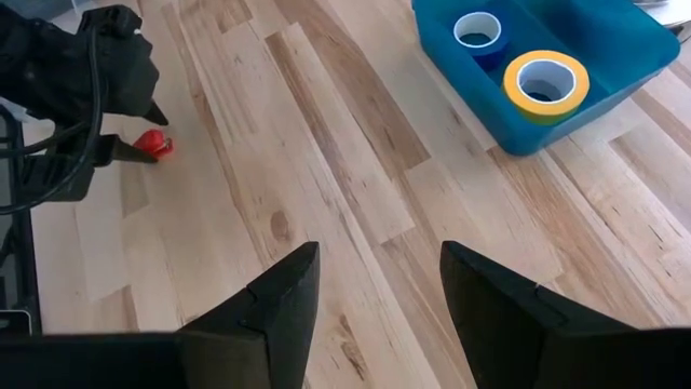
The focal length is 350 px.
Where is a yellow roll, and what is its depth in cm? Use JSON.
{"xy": [545, 76], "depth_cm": 28.6}
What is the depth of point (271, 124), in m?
0.367
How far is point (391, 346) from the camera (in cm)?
27.7
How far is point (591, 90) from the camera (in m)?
0.316
